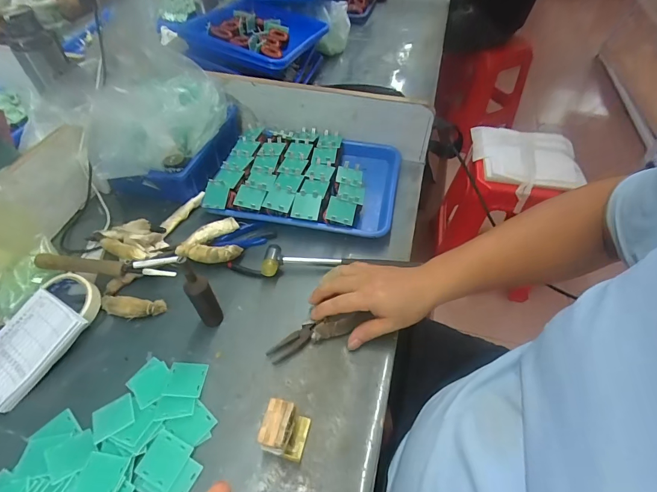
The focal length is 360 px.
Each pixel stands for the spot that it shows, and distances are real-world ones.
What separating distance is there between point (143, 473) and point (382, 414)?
0.895ft

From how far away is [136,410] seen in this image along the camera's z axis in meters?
0.427

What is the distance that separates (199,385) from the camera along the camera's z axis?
449mm

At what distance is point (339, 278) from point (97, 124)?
0.471 meters

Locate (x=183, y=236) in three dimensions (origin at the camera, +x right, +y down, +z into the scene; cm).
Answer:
(-25.9, -1.7, 63.9)

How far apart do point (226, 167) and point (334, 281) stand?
317 mm

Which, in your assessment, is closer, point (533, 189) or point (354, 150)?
point (354, 150)

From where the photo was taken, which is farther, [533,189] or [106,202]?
[533,189]

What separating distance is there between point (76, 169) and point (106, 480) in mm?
511

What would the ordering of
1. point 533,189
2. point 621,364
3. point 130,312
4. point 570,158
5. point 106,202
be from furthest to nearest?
1. point 570,158
2. point 533,189
3. point 106,202
4. point 130,312
5. point 621,364

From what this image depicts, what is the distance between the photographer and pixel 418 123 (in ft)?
2.251

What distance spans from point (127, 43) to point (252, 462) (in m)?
0.724

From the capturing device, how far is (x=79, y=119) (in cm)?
60.7

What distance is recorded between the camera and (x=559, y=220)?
419mm

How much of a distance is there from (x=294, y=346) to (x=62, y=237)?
476mm

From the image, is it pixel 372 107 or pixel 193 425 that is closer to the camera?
pixel 193 425

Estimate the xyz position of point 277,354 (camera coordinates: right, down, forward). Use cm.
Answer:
(-6.8, 14.4, 47.2)

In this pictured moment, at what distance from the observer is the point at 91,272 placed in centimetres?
53.3

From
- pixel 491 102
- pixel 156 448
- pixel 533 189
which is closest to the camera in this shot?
pixel 156 448

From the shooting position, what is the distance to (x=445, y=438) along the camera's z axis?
31.6 centimetres

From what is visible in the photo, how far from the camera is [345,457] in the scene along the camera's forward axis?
40.2 centimetres

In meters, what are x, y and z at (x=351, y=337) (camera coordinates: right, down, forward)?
(0.030, 0.122, 0.478)

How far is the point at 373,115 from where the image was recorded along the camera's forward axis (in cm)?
69.1
